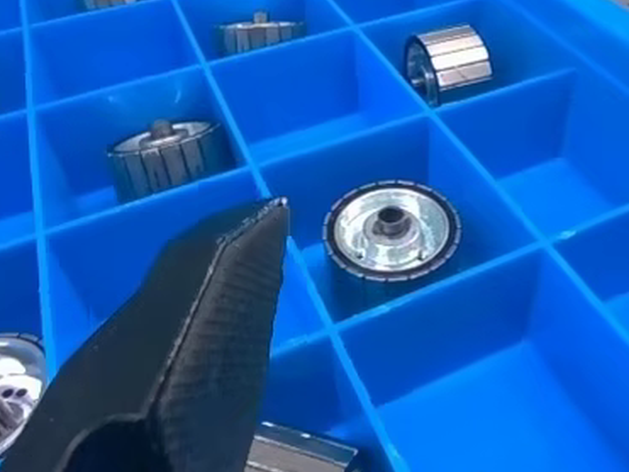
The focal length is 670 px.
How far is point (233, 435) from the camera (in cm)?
7.7
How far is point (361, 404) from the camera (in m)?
0.129
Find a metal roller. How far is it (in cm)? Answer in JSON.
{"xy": [180, 153], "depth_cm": 20.0}
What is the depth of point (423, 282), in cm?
16.8
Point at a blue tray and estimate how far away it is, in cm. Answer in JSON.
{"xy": [538, 401], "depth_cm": 16.3}
